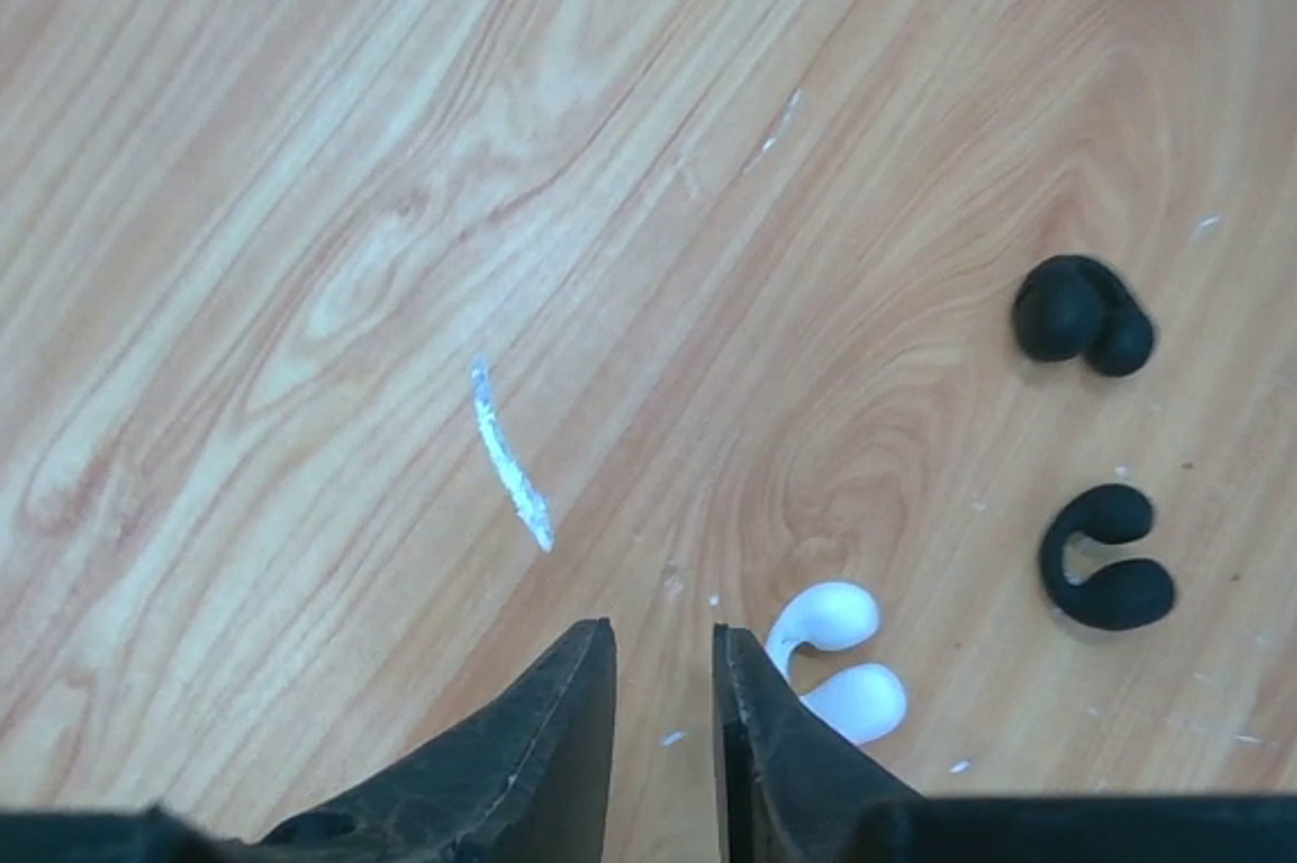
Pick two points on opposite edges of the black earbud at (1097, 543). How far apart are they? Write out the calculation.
Actual size ≈ 2.6 cm
Opposite edges: (1083, 492), (1121, 630)
Apparent size = √((1121 - 1083)² + (630 - 492)²) = 143 px
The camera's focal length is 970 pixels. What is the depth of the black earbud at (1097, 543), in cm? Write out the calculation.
Distance from the camera = focal length · actual size / apparent size = 970 · 2.6 / 143 = 17.6 cm
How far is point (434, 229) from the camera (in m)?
0.163
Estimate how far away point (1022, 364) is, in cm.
18.4
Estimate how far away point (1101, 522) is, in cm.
18.0
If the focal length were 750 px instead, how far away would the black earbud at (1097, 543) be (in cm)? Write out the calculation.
Distance from the camera = focal length · actual size / apparent size = 750 · 2.6 / 143 = 13.6 cm
